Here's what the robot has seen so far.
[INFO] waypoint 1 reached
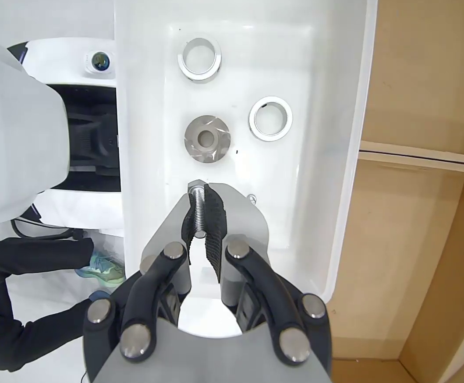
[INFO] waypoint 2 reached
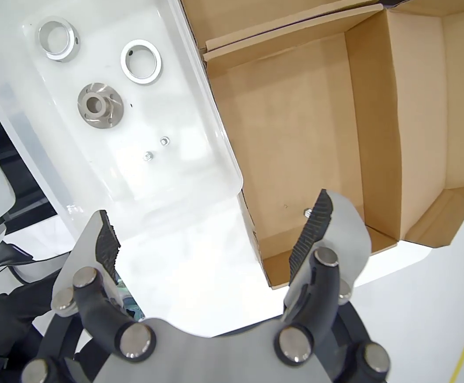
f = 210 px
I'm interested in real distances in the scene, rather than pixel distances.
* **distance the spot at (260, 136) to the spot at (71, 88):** 25.9 cm
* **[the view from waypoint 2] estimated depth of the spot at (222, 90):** 28.7 cm
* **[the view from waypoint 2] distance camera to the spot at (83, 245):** 8.8 cm
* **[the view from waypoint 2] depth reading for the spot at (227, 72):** 28.2 cm
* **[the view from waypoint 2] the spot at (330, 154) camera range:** 33.6 cm
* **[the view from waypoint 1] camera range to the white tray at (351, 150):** 17.3 cm
